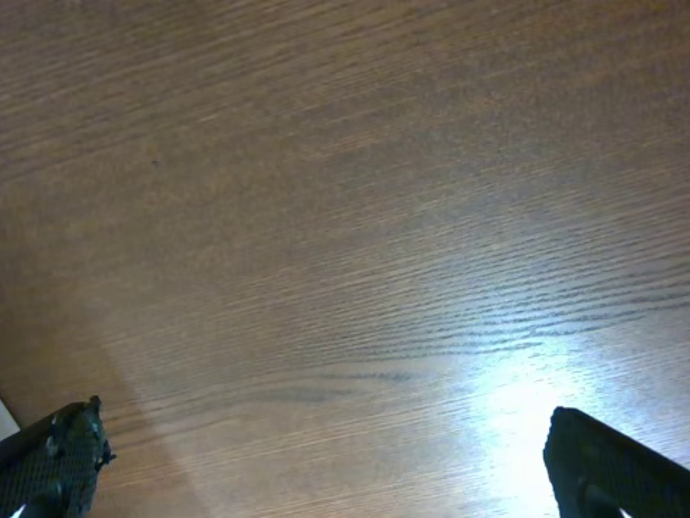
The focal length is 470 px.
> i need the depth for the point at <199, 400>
27.6 centimeters
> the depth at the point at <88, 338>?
26.2 centimeters
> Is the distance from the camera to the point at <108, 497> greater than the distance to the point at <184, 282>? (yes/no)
yes
